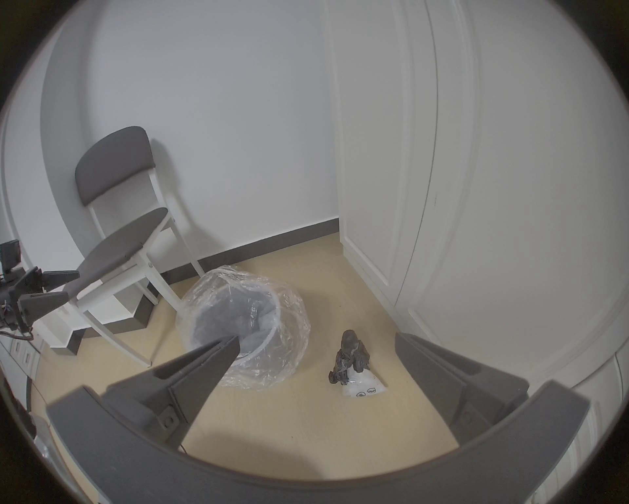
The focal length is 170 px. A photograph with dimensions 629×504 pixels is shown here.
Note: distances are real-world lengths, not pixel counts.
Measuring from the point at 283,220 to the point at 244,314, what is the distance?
22.32 inches

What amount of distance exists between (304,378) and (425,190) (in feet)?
1.830

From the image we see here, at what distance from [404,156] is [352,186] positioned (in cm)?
24.8

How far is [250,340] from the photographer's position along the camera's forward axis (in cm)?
38.8

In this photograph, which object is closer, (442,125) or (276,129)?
(442,125)

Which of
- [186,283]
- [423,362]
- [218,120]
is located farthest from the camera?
[186,283]

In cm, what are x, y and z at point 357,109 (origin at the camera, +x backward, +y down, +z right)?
(-34.5, -36.3, 10.9)

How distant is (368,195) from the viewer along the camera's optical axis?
45.1 cm

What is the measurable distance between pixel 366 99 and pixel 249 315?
586 mm

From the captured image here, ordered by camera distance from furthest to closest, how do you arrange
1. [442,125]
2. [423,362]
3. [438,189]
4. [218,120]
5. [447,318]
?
[218,120]
[447,318]
[438,189]
[442,125]
[423,362]

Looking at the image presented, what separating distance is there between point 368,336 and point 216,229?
2.630 feet

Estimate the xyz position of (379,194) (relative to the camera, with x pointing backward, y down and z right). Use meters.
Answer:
(-0.402, -0.147, 0.166)

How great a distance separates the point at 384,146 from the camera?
31.8cm

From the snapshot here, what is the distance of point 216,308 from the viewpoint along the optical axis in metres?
0.365

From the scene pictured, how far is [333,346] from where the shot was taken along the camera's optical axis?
0.497 meters

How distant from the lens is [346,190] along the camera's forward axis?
0.567m

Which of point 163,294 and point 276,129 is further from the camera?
point 276,129

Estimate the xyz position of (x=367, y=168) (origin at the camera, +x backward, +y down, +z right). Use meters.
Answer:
(-0.411, -0.222, 0.141)

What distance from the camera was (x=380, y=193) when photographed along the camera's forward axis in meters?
0.398

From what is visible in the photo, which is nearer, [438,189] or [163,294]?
[438,189]

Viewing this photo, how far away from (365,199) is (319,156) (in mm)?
408

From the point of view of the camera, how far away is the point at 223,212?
2.382 feet

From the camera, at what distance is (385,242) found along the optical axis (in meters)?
0.445
